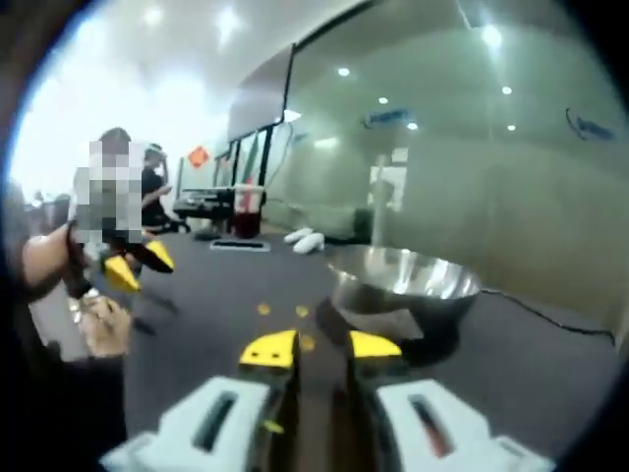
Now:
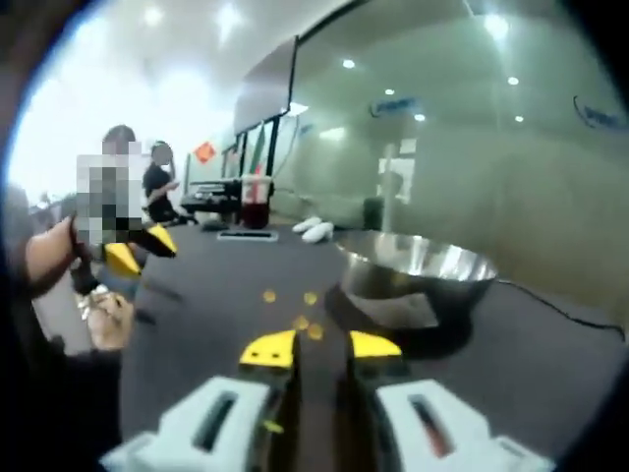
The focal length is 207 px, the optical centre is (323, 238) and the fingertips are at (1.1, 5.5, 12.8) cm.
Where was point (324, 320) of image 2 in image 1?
[315, 333]
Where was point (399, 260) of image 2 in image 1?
[387, 274]
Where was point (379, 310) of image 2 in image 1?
[369, 324]
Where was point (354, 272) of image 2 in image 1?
[343, 289]
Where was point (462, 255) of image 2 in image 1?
[448, 269]
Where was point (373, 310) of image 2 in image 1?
[364, 324]
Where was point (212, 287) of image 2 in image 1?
[207, 298]
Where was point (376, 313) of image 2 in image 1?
[366, 327]
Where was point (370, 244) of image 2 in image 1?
[359, 259]
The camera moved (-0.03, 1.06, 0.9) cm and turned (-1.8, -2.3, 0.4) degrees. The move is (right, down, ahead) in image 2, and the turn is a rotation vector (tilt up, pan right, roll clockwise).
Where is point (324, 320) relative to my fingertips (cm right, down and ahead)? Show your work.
Match in image 1: (315, 333)
Lens distortion: small
With the camera's turn undone = (315, 333) rotated by (1.8, 2.3, -0.4) degrees = (324, 325)
Parallax in y = 325 - 320 = 5 px, too small to triangulate
Estimated depth ~ 22.0 cm
Right of the camera ~ 0.2 cm
Down from the camera ~ 9.3 cm
Offset = (right, down, depth) - fingertips = (0.2, 9.3, 22.0) - (1.1, 5.5, 12.8) = (-0.9, 3.8, 9.2) cm
Between the fingers? no
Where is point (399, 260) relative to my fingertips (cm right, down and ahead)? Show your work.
Match in image 1: (387, 274)
Lens distortion: small
With the camera's turn undone = (387, 274) rotated by (1.8, 2.3, -0.4) degrees = (396, 267)
Parallax in y = 267 - 260 = 7 px, too small to triangulate
Estimated depth ~ 27.9 cm
Right of the camera ~ 10.9 cm
Down from the camera ~ 3.1 cm
Offset = (right, down, depth) - fingertips = (10.9, 3.1, 27.9) - (1.1, 5.5, 12.8) = (9.8, -2.4, 15.1) cm
Between the fingers? no
